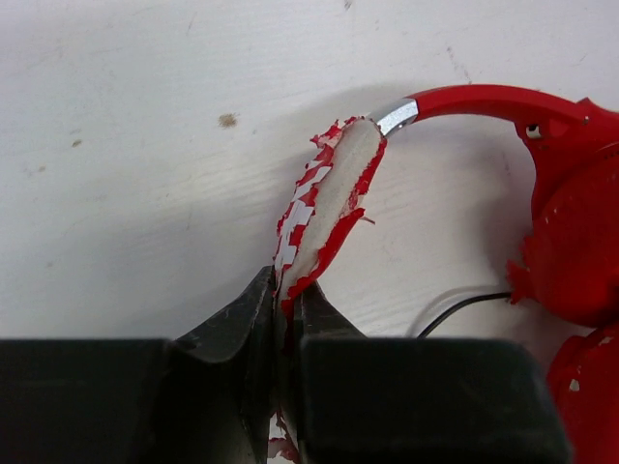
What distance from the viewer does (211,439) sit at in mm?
55

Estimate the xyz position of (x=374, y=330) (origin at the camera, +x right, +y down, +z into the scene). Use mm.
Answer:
(30, 39, 157)

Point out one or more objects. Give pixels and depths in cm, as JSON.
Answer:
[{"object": "headphones", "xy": [334, 208], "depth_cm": 11.3}]

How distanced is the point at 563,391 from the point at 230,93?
6.77 inches

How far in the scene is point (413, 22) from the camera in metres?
0.160

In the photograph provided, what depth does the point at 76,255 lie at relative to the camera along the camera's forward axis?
0.441 feet

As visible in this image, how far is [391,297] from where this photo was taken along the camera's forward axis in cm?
15.8

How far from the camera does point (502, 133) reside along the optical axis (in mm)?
169

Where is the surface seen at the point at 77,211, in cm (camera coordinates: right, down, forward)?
(-8.0, -0.9, 13.4)

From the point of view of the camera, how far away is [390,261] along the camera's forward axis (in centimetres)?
15.8

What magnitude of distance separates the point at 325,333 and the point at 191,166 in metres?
0.089

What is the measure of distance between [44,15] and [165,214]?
8.0 centimetres

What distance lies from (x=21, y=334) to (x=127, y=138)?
0.256 ft

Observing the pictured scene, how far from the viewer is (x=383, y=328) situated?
158mm

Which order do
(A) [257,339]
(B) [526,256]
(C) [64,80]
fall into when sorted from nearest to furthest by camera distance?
(A) [257,339]
(C) [64,80]
(B) [526,256]

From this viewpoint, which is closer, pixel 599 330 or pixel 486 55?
pixel 599 330

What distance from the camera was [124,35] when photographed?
137 millimetres

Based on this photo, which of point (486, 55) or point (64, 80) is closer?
point (64, 80)
